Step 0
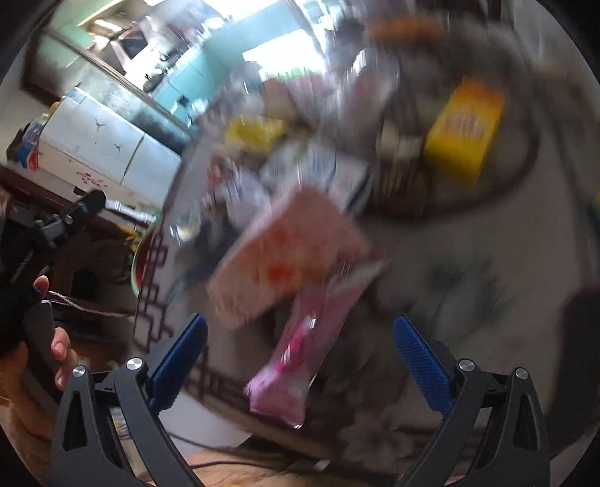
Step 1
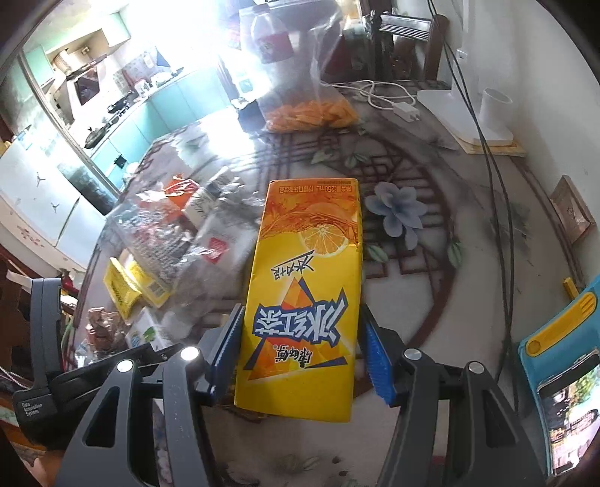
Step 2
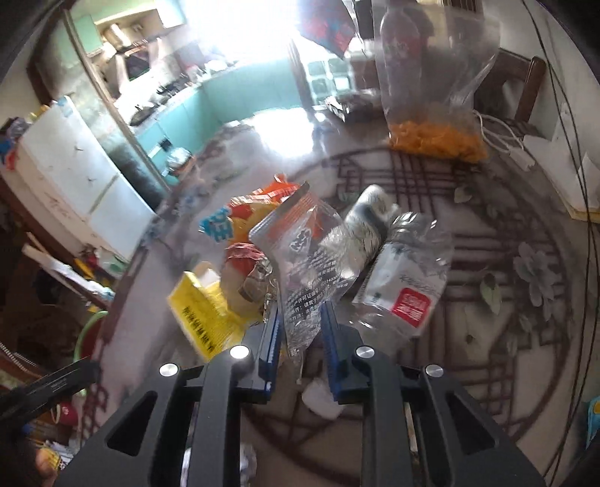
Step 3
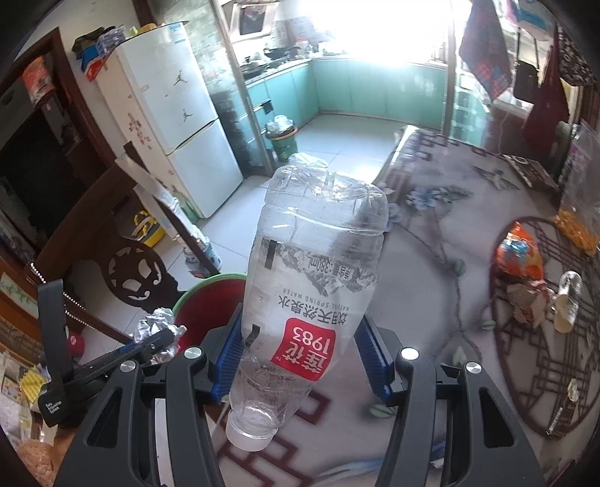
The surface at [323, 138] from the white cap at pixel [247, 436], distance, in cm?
233.6
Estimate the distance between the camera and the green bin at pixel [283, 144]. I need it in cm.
176.9
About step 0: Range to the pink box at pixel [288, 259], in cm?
17.9
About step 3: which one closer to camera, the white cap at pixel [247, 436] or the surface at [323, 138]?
white cap at pixel [247, 436]
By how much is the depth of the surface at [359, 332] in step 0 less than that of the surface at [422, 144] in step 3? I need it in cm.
29.4
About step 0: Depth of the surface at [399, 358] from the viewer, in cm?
16.2
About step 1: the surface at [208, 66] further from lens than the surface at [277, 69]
Yes
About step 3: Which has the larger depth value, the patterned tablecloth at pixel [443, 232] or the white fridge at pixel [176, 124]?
white fridge
